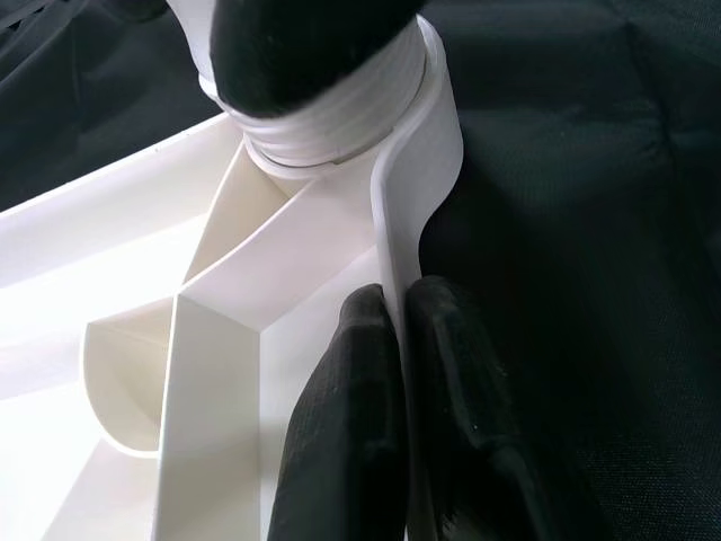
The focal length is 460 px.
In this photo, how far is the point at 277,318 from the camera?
15.0 cm

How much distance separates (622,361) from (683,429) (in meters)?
0.016

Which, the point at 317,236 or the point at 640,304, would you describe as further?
the point at 317,236

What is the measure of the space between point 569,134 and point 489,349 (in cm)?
8.2

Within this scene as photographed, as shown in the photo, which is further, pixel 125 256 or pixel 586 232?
pixel 125 256

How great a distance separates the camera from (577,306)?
10.4 cm

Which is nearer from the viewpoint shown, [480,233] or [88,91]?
[480,233]

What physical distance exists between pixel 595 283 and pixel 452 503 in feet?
0.213

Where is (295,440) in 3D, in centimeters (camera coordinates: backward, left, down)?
(-6.3, 0.9, 2.3)

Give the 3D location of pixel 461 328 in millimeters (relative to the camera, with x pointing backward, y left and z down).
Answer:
(-68, -14, 9)

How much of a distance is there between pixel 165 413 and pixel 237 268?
42 mm

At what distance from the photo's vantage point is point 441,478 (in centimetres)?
6.4

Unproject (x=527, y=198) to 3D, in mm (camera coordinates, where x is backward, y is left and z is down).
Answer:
(-119, -42, -18)

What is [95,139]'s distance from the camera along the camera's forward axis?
0.245 meters

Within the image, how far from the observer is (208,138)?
0.461ft

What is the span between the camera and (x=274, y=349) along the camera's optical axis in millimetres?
145

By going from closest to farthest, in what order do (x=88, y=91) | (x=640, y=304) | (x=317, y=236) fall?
(x=640, y=304) < (x=317, y=236) < (x=88, y=91)

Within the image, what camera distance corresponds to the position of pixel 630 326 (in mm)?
98

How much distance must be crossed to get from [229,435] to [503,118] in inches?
4.58

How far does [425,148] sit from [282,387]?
8.0 centimetres

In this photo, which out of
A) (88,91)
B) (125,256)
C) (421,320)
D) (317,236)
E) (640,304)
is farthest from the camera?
(88,91)

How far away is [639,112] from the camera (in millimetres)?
118

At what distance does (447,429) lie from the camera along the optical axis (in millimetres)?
60
